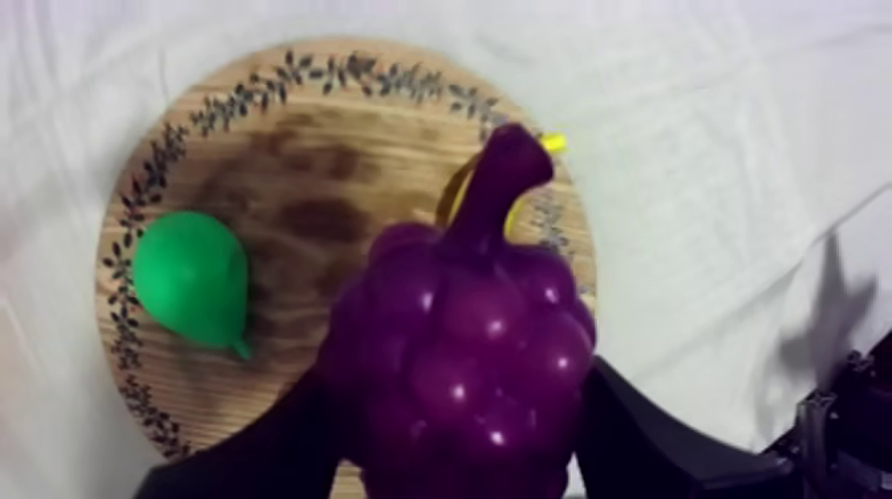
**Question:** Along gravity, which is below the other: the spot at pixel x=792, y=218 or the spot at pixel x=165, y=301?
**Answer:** The spot at pixel x=792, y=218.

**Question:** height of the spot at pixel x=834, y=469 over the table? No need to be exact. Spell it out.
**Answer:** Fifty-four millimetres.

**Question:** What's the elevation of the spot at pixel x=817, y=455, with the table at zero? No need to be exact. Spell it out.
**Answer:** Thirty-two millimetres.

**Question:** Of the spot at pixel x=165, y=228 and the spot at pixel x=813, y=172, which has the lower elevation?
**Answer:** The spot at pixel x=813, y=172.

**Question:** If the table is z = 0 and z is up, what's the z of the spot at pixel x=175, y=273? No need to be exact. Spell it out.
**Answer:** Sixty-three millimetres.

